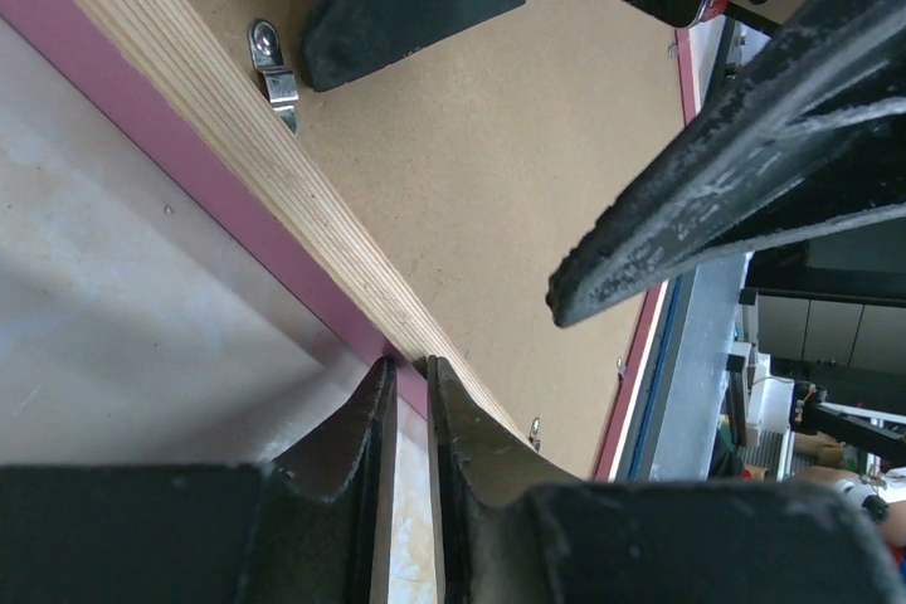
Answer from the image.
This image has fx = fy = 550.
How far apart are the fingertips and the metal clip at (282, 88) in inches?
about 3.1 inches

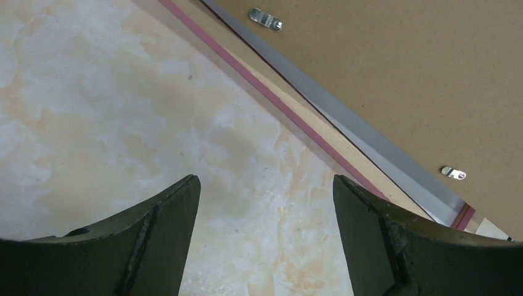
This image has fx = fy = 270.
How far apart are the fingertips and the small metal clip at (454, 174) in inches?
about 7.4 inches

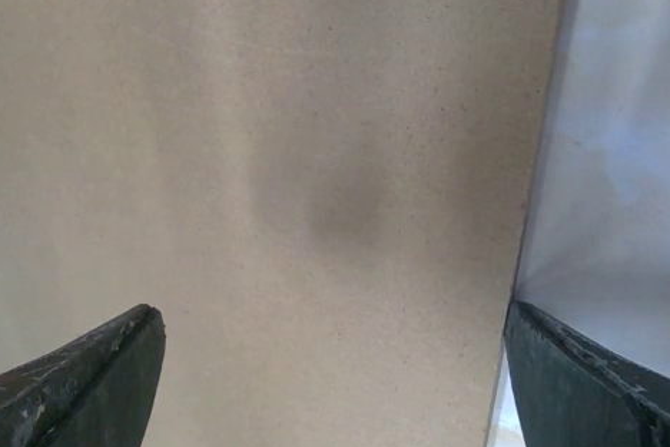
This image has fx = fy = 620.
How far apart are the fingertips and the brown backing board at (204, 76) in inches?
about 2.9 inches

